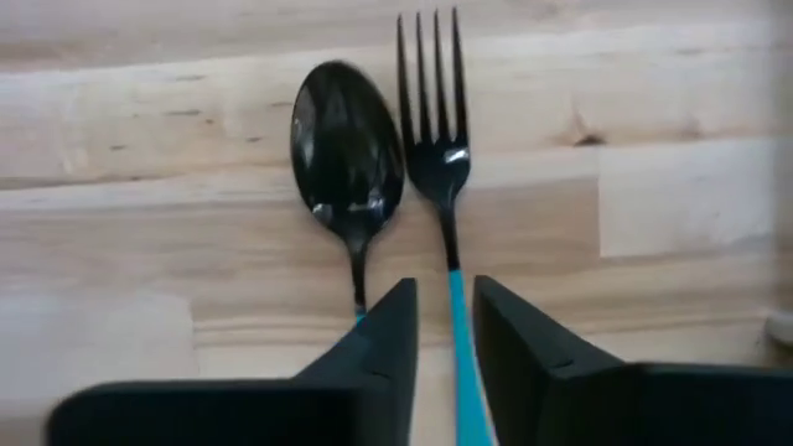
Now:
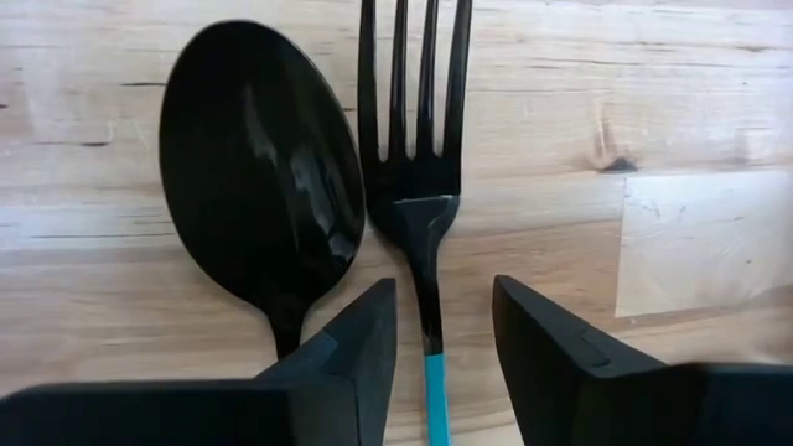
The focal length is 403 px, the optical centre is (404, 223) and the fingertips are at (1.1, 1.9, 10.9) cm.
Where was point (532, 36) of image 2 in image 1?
[516, 57]
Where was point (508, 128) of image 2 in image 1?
[504, 118]
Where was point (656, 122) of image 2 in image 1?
[616, 109]
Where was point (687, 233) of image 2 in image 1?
[655, 192]
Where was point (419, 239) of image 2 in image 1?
[442, 194]
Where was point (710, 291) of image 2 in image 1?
[683, 239]
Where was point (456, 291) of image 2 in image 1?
[470, 232]
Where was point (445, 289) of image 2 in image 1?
[462, 231]
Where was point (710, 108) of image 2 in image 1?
[659, 97]
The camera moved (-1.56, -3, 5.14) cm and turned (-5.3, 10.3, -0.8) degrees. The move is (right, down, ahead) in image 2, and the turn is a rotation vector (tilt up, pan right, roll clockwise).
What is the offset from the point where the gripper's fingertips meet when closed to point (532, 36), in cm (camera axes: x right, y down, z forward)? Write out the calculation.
In image 1: (516, 57)
Lens distortion: small
Without the rotation = (516, 57) rotated by (5.3, -10.3, 0.8) degrees = (447, 19)
Parallax in x = 447 - 532 = -85 px
Pixels from centre = 447 - 404 = 43 px
Depth = (focal length * move right - pixels from centre * move ahead) / parallax = (403 * (-1.56) - 43 * 5.14) / (-85) = (-628.68 - 221.02) / (-85) = -849.7 / (-85) = 10.0 cm
Right of the camera = (x - centre x) * depth / focal length = (532 - 404) * 10.0 / 403 = 3.2 cm
Down from the camera = (y - centre y) * depth / focal length = (36 - 223) * 10.0 / 403 = -4.6 cm
Offset = (right, down, depth) - fingertips = (3.2, -4.6, 10.0) - (1.1, 1.9, 10.9) = (2.1, -6.5, -0.9) cm
Would closing now pinch that exact spot? no
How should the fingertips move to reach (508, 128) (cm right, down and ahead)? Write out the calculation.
In image 1: (504, 118)
Lens distortion: small
Without the rotation = (504, 118) rotated by (5.3, -10.3, 0.8) degrees = (433, 82)
Parallax in x = 433 - 508 = -75 px
Pixels from centre = 433 - 404 = 29 px
Depth = (focal length * move right - pixels from centre * move ahead) / parallax = (403 * (-1.56) - 29 * 5.14) / (-75) = (-628.68 - 149.06) / (-75) = -777.74 / (-75) = 10.4 cm
Right of the camera = (x - centre x) * depth / focal length = (508 - 404) * 10.4 / 403 = 2.7 cm
Down from the camera = (y - centre y) * depth / focal length = (128 - 223) * 10.4 / 403 = -2.5 cm
Offset = (right, down, depth) - fingertips = (2.7, -2.5, 10.4) - (1.1, 1.9, 10.9) = (1.6, -4.4, -0.5) cm
Would closing now pinch that exact spot? no
